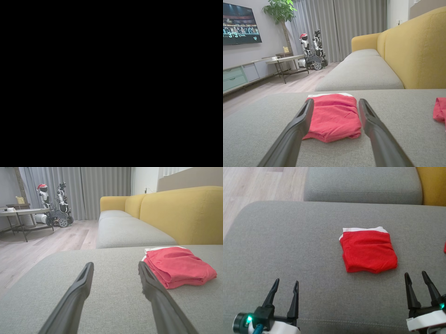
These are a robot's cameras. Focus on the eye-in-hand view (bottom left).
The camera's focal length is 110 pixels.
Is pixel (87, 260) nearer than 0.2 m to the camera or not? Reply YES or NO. NO
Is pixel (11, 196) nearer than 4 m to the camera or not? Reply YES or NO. YES
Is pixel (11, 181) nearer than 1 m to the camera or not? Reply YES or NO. NO
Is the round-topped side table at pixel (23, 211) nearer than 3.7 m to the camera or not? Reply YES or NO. YES
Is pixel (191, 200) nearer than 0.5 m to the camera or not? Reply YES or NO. NO
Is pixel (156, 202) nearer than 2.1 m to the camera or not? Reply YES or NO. YES
